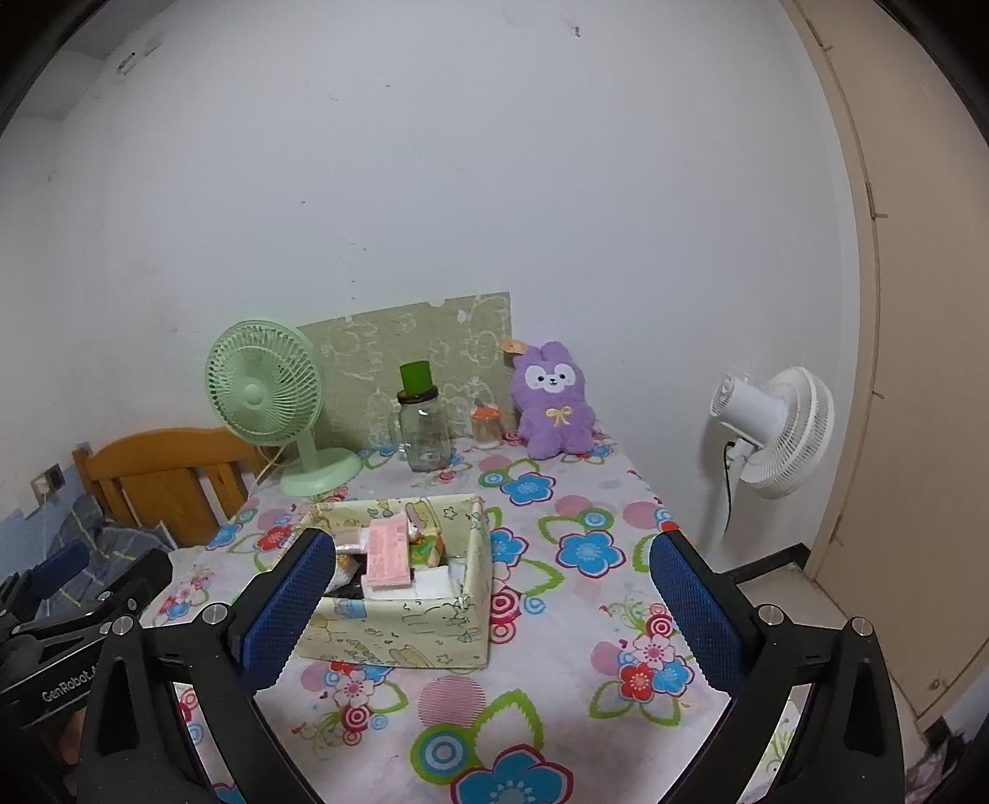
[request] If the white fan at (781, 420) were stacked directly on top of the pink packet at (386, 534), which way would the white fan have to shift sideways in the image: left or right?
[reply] left
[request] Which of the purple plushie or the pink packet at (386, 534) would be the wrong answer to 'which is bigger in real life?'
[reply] the pink packet
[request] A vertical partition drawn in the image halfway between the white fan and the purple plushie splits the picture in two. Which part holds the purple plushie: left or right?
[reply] left
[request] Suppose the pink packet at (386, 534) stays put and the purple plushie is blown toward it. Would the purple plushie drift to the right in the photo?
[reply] no
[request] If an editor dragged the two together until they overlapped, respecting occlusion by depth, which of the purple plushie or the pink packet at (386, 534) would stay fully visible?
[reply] the pink packet
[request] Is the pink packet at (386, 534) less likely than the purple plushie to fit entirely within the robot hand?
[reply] no
